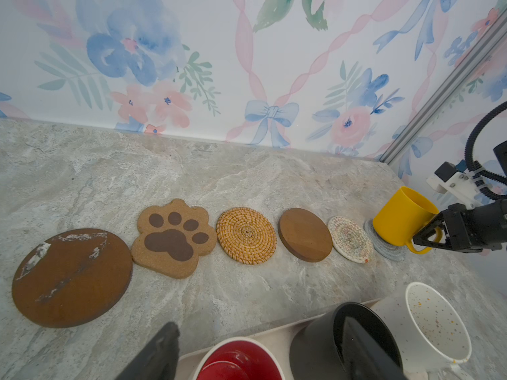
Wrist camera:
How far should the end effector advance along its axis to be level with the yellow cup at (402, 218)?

31.2 cm

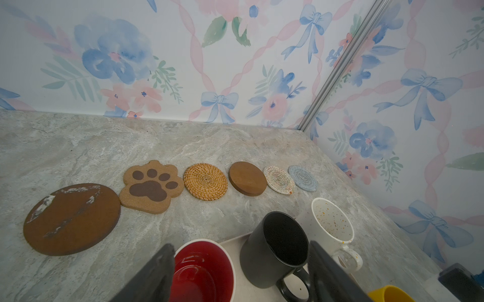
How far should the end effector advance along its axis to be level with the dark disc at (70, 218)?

12.8 cm

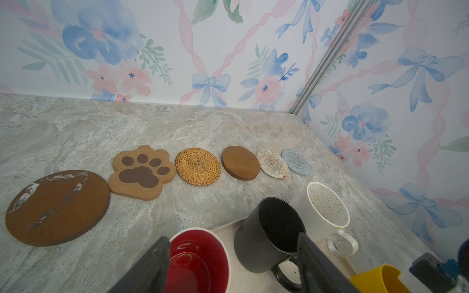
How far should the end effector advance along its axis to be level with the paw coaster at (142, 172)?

20.9 cm

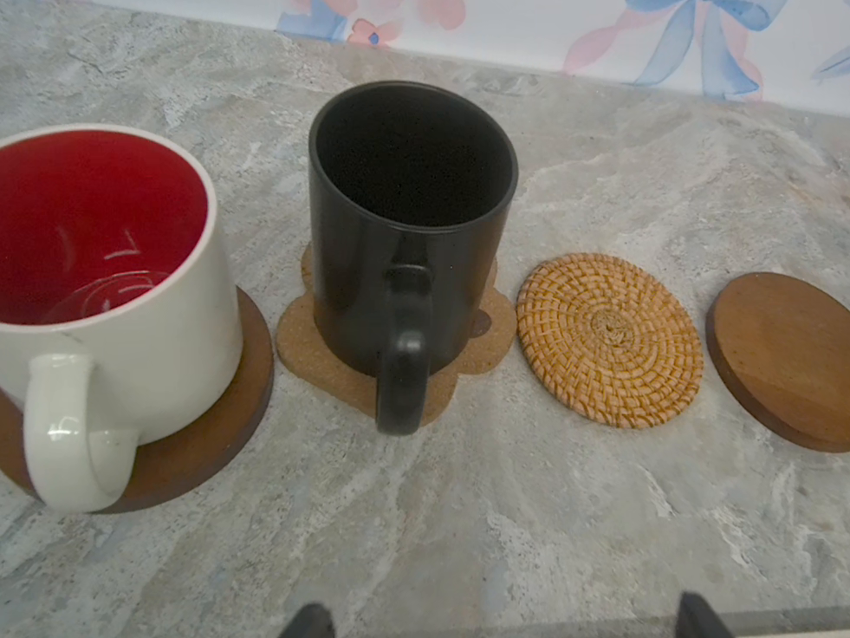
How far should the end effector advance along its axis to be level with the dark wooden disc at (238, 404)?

14.0 cm

